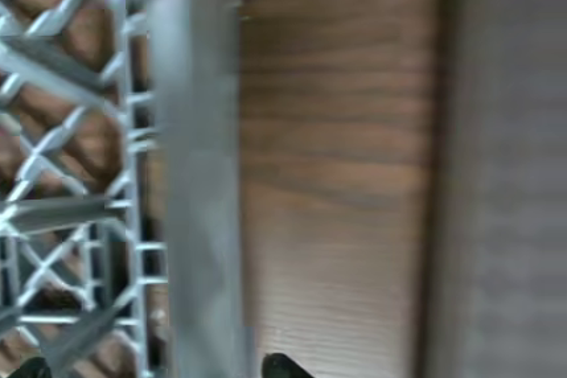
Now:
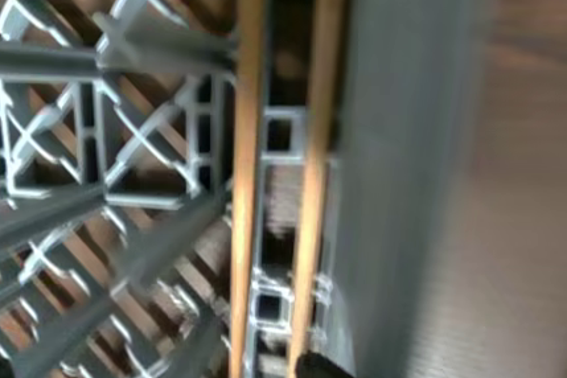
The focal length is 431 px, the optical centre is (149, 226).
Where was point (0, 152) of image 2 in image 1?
out of view
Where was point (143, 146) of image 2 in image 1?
[48, 274]
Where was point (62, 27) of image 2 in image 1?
out of view
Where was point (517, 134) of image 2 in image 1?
[318, 254]
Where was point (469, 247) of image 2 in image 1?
[305, 341]
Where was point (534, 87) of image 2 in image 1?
[321, 223]
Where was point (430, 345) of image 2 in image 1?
out of view
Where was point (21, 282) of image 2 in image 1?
out of view
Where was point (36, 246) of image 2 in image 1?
out of view
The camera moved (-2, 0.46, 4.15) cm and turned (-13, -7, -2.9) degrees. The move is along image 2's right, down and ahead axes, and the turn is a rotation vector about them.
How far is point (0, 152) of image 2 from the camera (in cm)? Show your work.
Match in image 1: out of view, so can't triangulate
Depth ≈ 19.4 cm
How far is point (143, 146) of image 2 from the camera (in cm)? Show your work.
Match in image 1: (48, 274)
Lens distortion: small
Without the rotation = (48, 274) rotated by (13, 7, 2.9) degrees = (103, 172)
Parallax in x = 103 - 143 = -40 px
Pixels from centre = 103 - 149 = -46 px
Depth = (focal length * move right - pixels from centre * move ahead) / parallax = (431 * (-2) - (-46) * 4.15) / (-40) = (-862 - (-190.9)) / (-40) = -671.1 / (-40) = 16.8 cm
